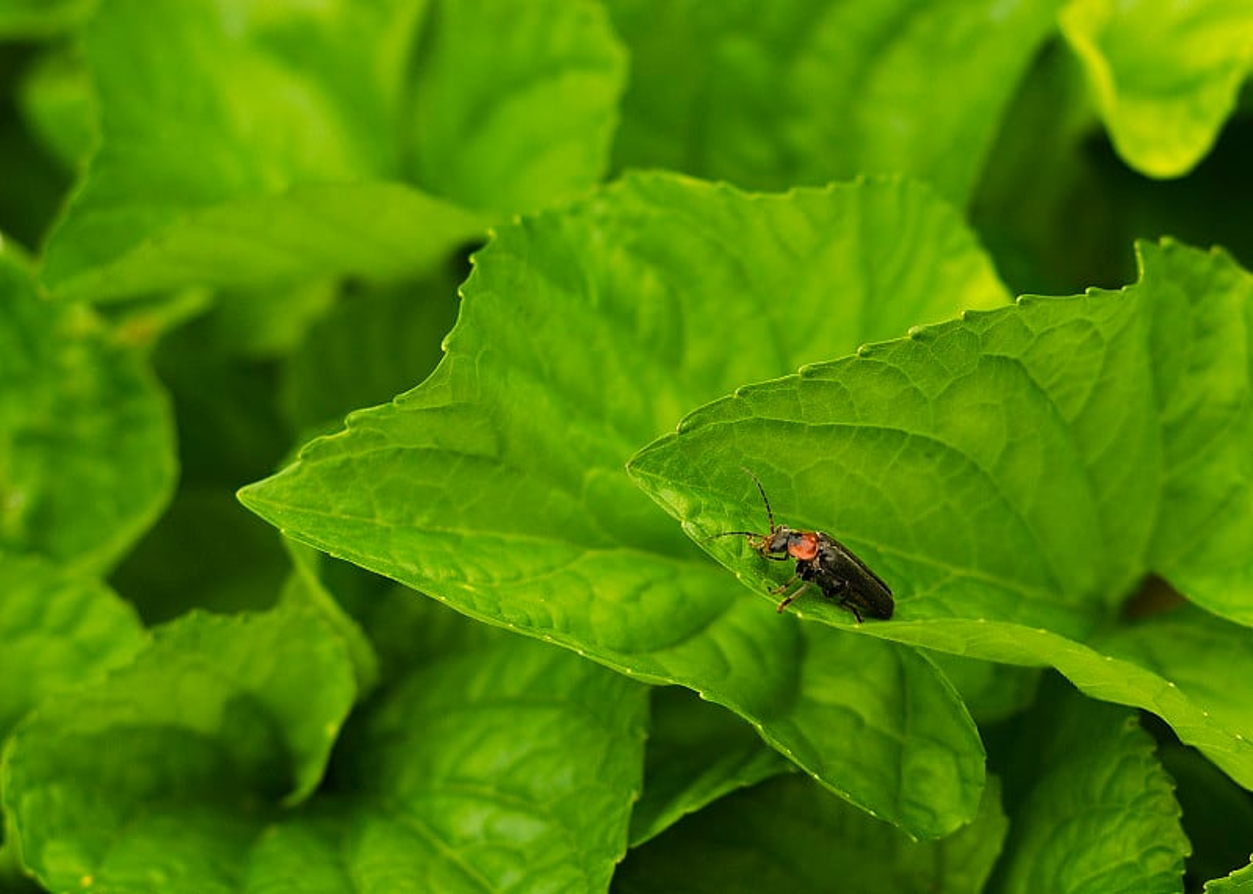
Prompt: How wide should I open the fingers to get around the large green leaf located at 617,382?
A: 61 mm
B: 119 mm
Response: A

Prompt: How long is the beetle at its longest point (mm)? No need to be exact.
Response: 15 mm

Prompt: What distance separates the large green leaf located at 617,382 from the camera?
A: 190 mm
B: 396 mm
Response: A

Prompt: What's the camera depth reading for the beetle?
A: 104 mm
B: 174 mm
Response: B

